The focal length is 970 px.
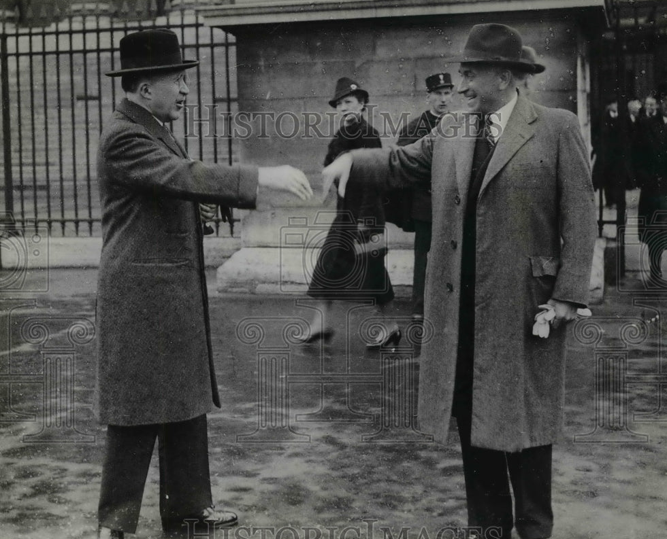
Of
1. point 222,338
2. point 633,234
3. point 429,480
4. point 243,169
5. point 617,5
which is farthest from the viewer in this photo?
point 633,234

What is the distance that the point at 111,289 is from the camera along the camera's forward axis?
3.62 metres

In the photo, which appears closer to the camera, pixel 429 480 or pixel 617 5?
pixel 429 480

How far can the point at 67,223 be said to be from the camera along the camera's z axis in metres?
13.8

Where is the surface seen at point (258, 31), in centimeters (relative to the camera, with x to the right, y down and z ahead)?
(-71, -225, 914)

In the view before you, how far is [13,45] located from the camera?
41.2ft

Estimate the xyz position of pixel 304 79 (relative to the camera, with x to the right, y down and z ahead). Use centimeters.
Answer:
(-27, -180, 917)

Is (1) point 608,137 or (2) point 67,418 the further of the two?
(1) point 608,137

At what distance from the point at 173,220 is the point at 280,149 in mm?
5802

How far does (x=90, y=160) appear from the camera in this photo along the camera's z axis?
14117 millimetres

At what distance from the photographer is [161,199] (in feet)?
11.8

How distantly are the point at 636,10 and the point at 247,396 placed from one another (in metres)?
5.65

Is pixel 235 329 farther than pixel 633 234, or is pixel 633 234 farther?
pixel 633 234

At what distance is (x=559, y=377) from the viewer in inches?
140

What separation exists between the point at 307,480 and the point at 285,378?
1.85 metres

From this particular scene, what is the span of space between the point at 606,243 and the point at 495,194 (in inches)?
256

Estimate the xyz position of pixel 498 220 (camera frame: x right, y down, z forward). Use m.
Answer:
(0.59, -0.18, 3.47)

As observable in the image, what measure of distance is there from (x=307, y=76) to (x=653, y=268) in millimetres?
3624

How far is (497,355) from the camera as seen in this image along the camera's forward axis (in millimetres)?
3503

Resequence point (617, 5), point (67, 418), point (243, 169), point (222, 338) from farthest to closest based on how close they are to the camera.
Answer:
1. point (617, 5)
2. point (222, 338)
3. point (67, 418)
4. point (243, 169)

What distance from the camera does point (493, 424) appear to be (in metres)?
3.49

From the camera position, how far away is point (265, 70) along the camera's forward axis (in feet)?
30.3

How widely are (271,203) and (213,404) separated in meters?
0.89
